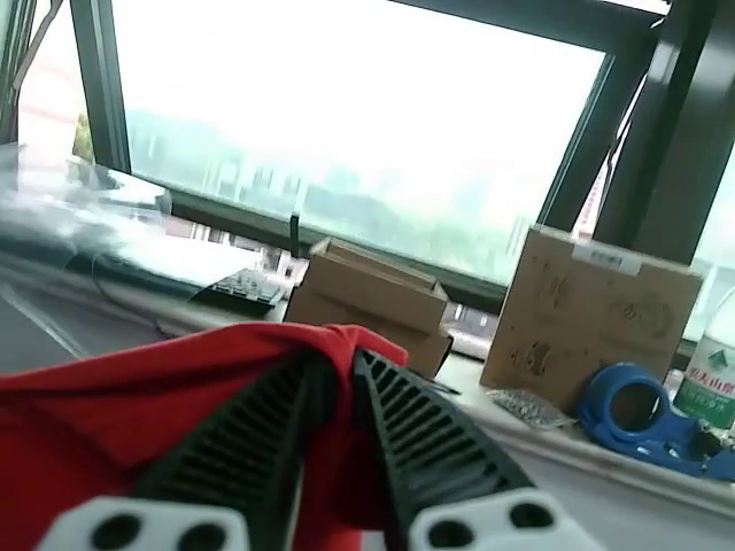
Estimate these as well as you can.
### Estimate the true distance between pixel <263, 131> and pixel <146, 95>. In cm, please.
21.5 cm

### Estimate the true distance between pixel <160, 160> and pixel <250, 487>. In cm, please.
93.4 cm

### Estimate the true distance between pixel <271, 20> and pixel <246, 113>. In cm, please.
15.1 cm

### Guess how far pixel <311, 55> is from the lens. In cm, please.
84.2 cm

